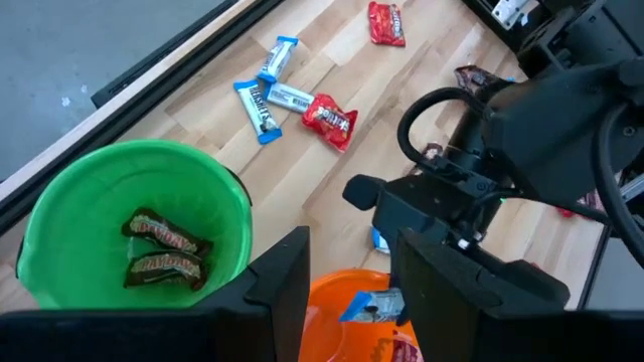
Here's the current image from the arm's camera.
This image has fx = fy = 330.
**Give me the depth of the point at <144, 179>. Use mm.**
Its depth is about 327 mm.

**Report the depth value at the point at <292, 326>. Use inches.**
It's 3.0 in away.

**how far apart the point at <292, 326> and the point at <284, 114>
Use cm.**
Looks like 42.3 cm.

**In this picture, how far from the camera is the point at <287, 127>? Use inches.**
It's 18.5 in away.

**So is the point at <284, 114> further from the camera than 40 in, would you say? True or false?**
False.

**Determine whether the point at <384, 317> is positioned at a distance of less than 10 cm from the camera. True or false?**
False.

